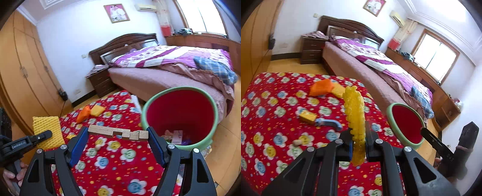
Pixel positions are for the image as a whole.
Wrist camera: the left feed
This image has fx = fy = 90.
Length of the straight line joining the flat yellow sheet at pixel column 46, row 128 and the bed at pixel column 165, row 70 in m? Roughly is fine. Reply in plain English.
Measured point to point, the flat yellow sheet at pixel column 46, row 128 and the bed at pixel column 165, row 70 are 0.94 m apart.
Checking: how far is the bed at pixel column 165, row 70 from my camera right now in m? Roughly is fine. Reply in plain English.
In this image, the depth of the bed at pixel column 165, row 70 is roughly 0.77 m.
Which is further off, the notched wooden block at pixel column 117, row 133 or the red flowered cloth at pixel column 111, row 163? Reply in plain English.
Between the notched wooden block at pixel column 117, row 133 and the red flowered cloth at pixel column 111, row 163, the more distant from the lens is the red flowered cloth.
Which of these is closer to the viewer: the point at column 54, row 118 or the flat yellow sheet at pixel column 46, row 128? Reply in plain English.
Between the point at column 54, row 118 and the flat yellow sheet at pixel column 46, row 128, the one closer to the camera is the flat yellow sheet at pixel column 46, row 128.
